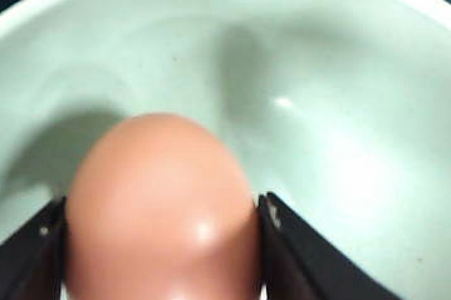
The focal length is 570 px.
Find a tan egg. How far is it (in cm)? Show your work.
Location: (165, 246)
Edge pixels: (67, 246), (259, 246)
Size in pixels = 259 − 67 = 192 px
Real size ≈ 3.7 cm
Distance = focal length × real size ÷ size in pixels = 570 × 3.7 ÷ 192 = 11.0 cm
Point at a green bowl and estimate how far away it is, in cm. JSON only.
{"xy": [362, 102], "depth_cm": 13.4}
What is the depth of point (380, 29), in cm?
10.6
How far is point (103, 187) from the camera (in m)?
0.107
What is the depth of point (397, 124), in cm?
12.9
